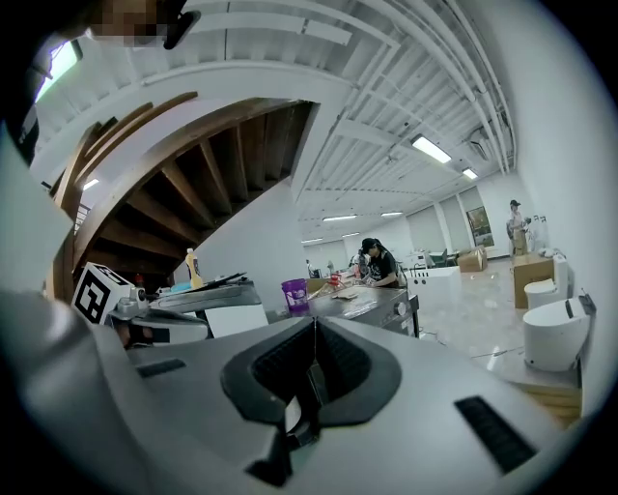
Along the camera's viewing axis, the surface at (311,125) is 3.9 ft out.
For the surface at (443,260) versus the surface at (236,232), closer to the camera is the surface at (236,232).
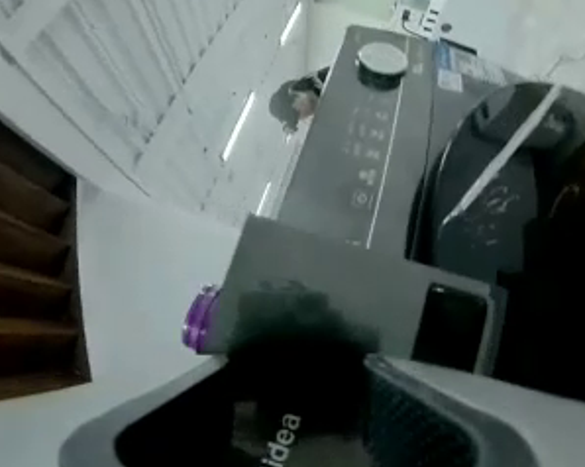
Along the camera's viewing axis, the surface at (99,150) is 5.8 ft out.
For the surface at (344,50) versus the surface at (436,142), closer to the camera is the surface at (436,142).
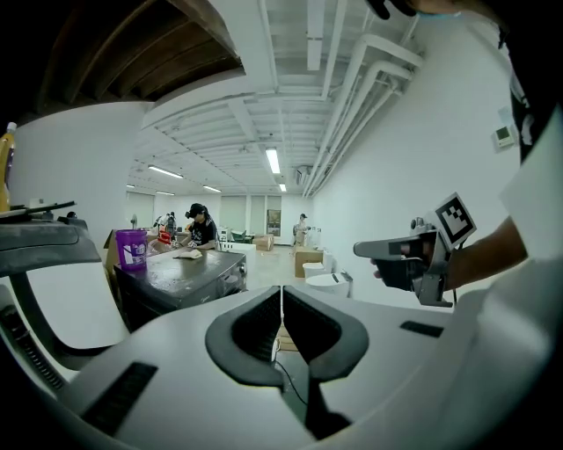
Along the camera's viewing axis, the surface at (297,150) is 8.9 ft out.
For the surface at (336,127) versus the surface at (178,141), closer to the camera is the surface at (336,127).
